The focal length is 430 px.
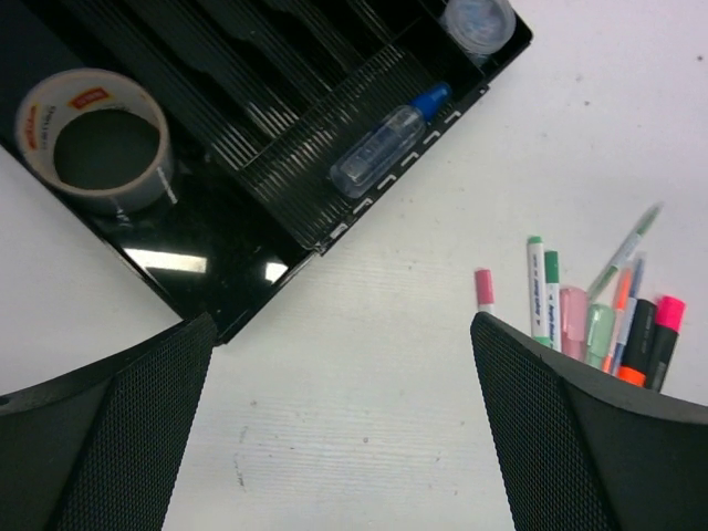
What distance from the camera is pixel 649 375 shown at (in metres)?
0.410

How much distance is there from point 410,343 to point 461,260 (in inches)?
3.44

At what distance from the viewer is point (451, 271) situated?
14.88 inches

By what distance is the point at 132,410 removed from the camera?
0.314 feet

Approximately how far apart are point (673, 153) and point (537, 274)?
0.240 meters

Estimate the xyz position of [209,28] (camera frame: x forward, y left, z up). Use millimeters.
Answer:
(335, 119, 189)

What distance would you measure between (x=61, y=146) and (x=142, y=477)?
29.0cm

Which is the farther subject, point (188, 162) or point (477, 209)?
point (477, 209)

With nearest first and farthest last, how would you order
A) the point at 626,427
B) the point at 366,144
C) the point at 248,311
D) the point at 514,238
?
the point at 626,427, the point at 248,311, the point at 366,144, the point at 514,238

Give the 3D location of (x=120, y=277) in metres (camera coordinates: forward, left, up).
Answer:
(0.304, 0.171, -0.006)

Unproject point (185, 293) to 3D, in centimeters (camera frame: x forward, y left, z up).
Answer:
(31.2, 12.7, -1.8)

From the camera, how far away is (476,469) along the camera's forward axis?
0.362 metres

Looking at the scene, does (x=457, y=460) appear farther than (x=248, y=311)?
Yes

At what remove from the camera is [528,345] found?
0.109 m

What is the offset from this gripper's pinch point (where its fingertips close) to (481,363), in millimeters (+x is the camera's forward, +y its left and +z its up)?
(-8, -47, -6)

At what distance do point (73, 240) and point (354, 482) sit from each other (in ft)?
0.893

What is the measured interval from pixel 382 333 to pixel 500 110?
24.5 cm

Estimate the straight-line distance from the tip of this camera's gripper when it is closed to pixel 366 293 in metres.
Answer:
0.206

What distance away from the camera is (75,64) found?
1.019 feet

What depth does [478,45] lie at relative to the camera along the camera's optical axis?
0.356 meters

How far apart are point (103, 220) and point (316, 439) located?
22.3cm

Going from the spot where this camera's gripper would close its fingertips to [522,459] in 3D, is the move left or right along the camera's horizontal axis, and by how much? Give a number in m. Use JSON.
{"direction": "right", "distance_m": 0.048}

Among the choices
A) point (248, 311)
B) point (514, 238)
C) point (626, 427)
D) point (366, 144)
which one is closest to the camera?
point (626, 427)

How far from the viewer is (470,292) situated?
0.381 meters

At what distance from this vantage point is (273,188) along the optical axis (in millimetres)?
336

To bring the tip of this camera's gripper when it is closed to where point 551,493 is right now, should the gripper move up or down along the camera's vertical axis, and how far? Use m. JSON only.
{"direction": "down", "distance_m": 0.024}

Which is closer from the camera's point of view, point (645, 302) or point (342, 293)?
point (342, 293)
